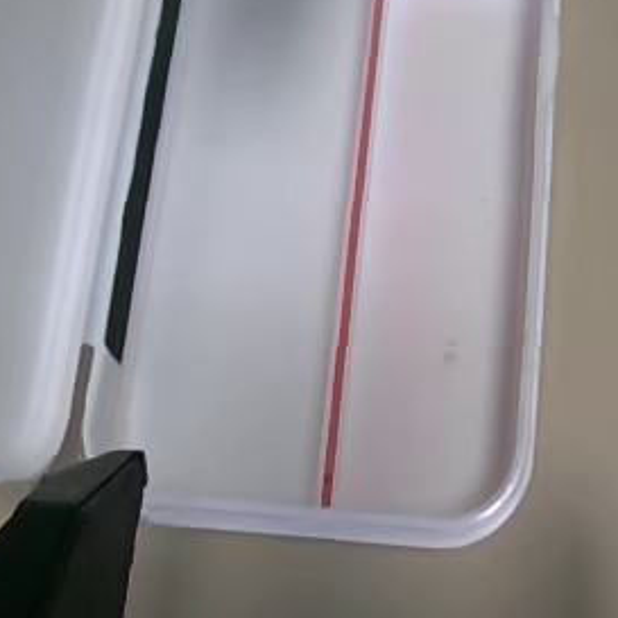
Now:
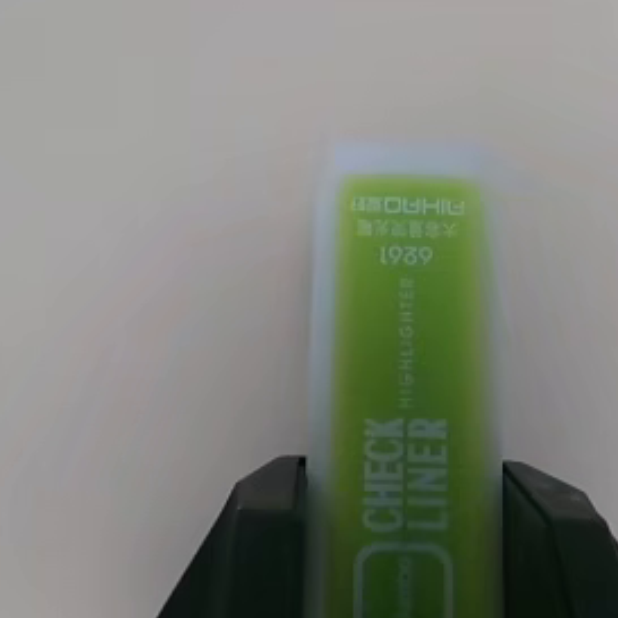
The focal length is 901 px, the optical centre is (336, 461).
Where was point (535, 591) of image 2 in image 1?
on the gripper
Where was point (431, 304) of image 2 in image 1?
out of view
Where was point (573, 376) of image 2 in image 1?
out of view
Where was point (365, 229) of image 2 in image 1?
out of view
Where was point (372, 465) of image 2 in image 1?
out of view
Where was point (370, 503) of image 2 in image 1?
out of view
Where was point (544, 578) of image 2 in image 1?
on the gripper
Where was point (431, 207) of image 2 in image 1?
out of view
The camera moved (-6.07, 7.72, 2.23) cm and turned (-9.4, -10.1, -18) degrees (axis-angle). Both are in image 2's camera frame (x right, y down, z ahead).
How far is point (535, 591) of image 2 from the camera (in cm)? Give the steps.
Match in image 1: it moves with the camera, so can't triangulate
Depth: about 9.4 cm
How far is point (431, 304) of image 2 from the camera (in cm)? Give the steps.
Match in image 1: out of view, so can't triangulate
Depth: about 11.0 cm
